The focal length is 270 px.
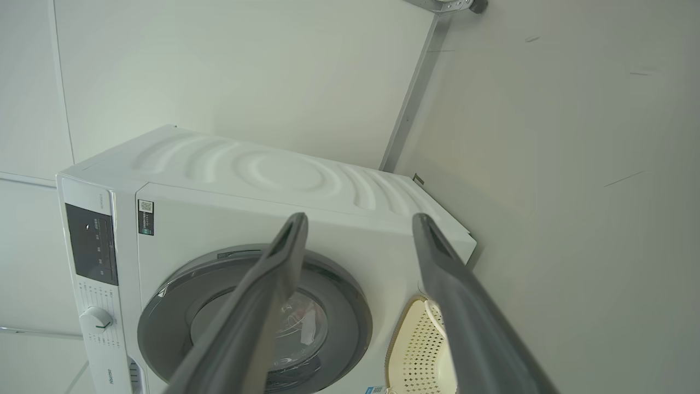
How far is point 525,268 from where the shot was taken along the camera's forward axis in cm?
50.7

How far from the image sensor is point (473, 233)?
0.656 m

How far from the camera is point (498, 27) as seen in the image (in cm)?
69.1

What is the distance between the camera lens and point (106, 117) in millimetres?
812

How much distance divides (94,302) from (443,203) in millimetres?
835

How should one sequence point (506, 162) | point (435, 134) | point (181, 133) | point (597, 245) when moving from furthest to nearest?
1. point (435, 134)
2. point (181, 133)
3. point (506, 162)
4. point (597, 245)

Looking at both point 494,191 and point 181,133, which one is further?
point 181,133

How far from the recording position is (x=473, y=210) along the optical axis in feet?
2.198

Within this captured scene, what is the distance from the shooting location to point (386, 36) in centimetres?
86.9

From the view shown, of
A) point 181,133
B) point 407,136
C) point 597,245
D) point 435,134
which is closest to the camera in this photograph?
point 597,245

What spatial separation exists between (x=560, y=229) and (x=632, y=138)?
0.545ft

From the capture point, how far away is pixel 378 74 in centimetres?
92.0

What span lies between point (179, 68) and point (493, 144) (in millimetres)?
907

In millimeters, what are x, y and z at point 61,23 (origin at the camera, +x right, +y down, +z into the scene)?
(-783, -513, 681)

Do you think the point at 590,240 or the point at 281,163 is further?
the point at 281,163

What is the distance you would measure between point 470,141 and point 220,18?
785 millimetres

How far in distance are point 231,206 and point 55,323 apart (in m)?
1.284

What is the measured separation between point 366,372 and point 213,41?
1044 mm

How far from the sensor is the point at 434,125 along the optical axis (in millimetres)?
920

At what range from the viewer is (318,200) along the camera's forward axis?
595 millimetres

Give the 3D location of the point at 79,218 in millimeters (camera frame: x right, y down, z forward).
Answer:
(-423, 10, 408)

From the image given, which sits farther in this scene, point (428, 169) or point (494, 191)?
point (428, 169)

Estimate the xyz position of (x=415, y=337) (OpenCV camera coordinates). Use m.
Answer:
(0.167, 0.312, 0.665)
